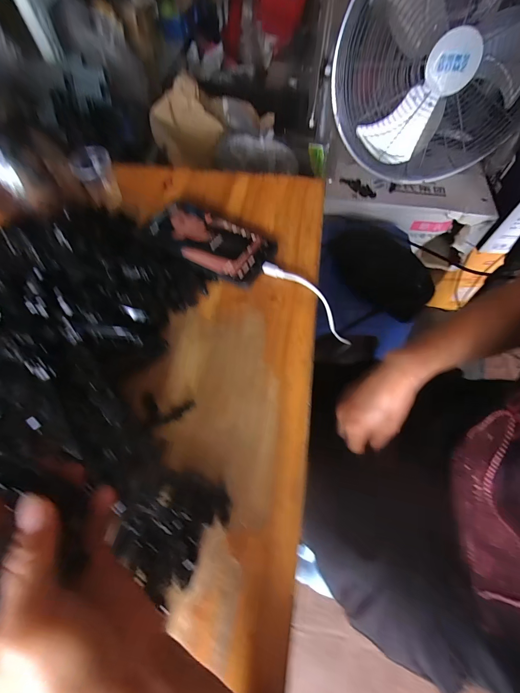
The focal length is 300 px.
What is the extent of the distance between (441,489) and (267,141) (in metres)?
0.798

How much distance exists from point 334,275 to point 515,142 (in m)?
0.556

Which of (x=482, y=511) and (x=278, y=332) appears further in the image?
(x=278, y=332)

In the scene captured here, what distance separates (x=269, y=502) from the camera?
239 millimetres

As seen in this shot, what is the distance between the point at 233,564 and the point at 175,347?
194 mm

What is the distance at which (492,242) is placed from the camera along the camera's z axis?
81.8cm

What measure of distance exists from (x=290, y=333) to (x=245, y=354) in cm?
5.4

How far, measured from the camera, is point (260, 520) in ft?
0.766

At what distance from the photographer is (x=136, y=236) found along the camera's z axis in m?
0.379

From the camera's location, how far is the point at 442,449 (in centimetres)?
34.1

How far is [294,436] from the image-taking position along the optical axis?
0.863ft

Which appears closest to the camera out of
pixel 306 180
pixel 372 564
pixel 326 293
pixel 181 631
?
pixel 181 631

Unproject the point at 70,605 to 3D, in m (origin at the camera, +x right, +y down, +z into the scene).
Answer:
(-0.090, 0.122, 0.140)

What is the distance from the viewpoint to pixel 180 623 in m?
0.207

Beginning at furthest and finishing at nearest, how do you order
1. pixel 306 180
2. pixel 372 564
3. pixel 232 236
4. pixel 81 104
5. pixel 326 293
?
pixel 81 104 → pixel 326 293 → pixel 306 180 → pixel 232 236 → pixel 372 564

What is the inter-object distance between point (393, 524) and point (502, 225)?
0.829 meters

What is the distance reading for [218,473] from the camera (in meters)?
0.251

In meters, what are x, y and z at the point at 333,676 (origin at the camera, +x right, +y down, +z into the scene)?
(0.186, 0.829, 0.742)

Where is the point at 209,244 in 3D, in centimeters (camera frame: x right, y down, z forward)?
(-6.2, -12.4, 35.9)

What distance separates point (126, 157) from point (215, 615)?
1026 millimetres

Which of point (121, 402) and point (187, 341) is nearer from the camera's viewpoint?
point (121, 402)

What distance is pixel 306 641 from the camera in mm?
769

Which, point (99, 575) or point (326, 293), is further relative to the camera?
point (326, 293)
